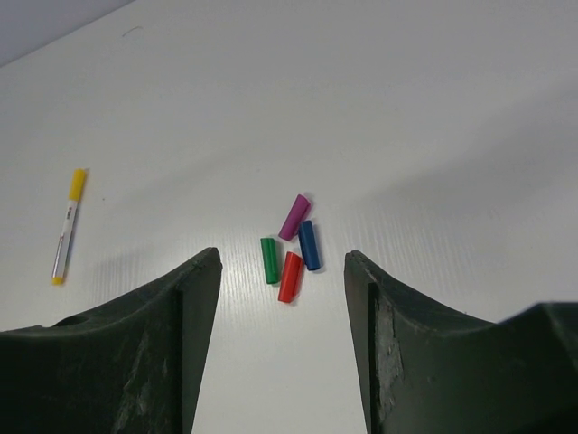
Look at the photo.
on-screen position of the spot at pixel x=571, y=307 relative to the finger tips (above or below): Below.
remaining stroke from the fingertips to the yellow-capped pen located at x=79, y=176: 8.9 inches.
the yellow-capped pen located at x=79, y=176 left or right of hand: Left.
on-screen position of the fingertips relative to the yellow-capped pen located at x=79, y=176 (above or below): Below.
